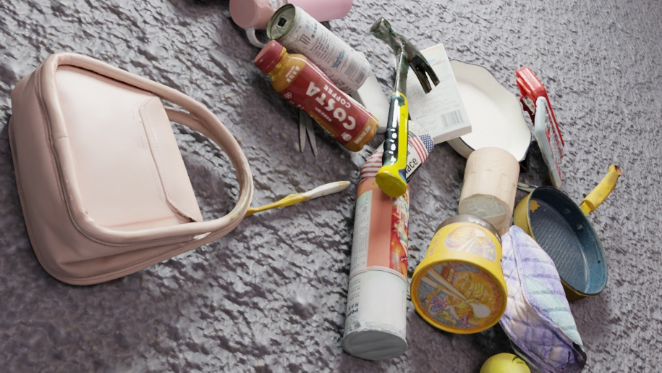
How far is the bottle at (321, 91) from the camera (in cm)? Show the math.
Edge pixels: (261, 49), (369, 141)
Physical span ≈ 18.1 cm
Apparent span = √((369 - 261)² + (141 - 49)²) = 142 px
Focal length ≈ 660 px
Distance from the camera = focal length × physical span / apparent span = 660 × 18.1 / 142 = 84.1 cm
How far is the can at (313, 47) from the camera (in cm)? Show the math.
Edge pixels: (272, 15), (365, 81)
Physical span ≈ 15.2 cm
Apparent span = √((365 - 272)² + (81 - 15)²) = 114 px
Distance from the camera = focal length × physical span / apparent span = 660 × 15.2 / 114 = 88.0 cm
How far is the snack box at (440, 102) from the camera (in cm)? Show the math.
Edge pixels: (421, 49), (451, 138)
Physical span ≈ 14.6 cm
Apparent span = √((451 - 421)² + (138 - 49)²) = 94 px
Distance from the camera = focal length × physical span / apparent span = 660 × 14.6 / 94 = 102.5 cm
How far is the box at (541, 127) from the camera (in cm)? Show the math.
Edge pixels: (519, 68), (561, 185)
Physical span ≈ 22.1 cm
Apparent span = √((561 - 519)² + (185 - 68)²) = 124 px
Distance from the camera = focal length × physical span / apparent span = 660 × 22.1 / 124 = 117.6 cm
